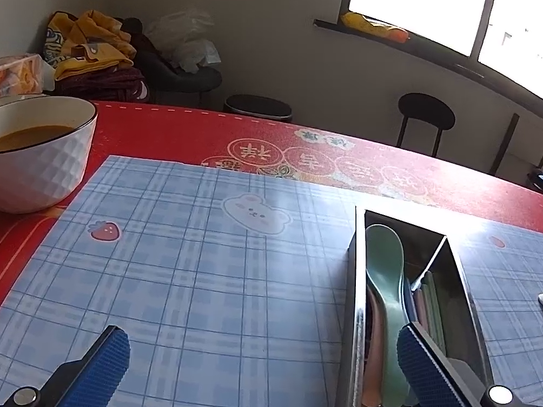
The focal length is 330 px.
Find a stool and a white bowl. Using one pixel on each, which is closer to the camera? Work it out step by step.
Stool: pixel (258, 106), depth ~ 105.6 cm
White bowl: pixel (27, 180), depth ~ 21.8 cm
Depths: 21.8 < 105.6
Closer to the camera: white bowl
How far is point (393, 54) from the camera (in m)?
1.070
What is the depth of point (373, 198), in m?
0.382
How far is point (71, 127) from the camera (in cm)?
29.6
